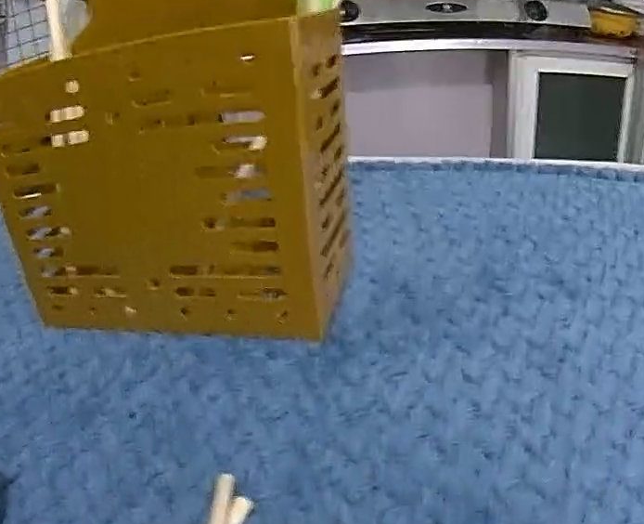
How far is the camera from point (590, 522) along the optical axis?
143 millimetres

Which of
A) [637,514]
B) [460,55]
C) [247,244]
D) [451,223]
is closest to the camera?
[637,514]

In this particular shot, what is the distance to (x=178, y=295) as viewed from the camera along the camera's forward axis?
23.9cm

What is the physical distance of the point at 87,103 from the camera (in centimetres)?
20.4

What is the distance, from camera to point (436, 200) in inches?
13.79

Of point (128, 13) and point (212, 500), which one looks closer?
point (212, 500)

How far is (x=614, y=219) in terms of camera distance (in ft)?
1.053

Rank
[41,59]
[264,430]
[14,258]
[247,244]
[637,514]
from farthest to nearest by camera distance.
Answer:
1. [14,258]
2. [41,59]
3. [247,244]
4. [264,430]
5. [637,514]

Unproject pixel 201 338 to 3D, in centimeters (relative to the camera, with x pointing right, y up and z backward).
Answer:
(-5.2, -3.2, -24.3)

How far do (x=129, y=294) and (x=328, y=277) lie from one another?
8.9cm

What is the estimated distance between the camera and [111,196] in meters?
0.222

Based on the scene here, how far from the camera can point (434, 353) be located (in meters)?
0.220

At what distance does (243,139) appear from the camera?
200mm

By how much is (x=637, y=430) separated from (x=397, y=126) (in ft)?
3.531

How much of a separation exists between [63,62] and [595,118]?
1245 mm

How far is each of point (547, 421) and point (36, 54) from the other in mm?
1679

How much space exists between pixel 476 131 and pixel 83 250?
1.123 m

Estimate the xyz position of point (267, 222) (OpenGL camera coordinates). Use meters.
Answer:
(-0.020, 0.015, -0.215)

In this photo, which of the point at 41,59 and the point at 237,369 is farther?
the point at 41,59

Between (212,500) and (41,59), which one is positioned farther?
(41,59)

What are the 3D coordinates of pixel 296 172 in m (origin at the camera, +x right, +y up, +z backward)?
(-0.009, 0.032, -0.202)

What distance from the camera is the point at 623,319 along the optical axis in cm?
23.1

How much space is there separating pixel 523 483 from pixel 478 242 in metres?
0.163
